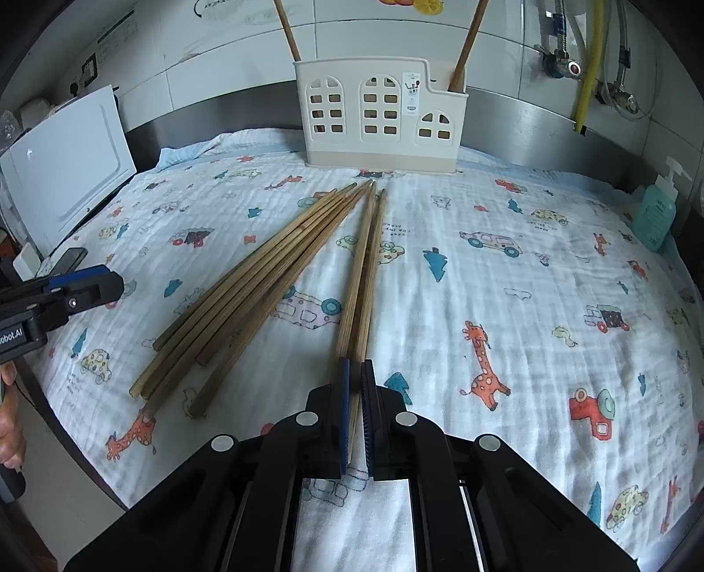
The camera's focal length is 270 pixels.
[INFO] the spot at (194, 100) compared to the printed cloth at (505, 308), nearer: The printed cloth at (505, 308)
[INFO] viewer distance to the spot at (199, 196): 283 millimeters
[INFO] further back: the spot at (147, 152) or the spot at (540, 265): The spot at (147, 152)
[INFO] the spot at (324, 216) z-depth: 223 millimeters
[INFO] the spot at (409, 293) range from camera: 167 millimeters
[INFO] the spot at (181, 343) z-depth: 145 millimeters
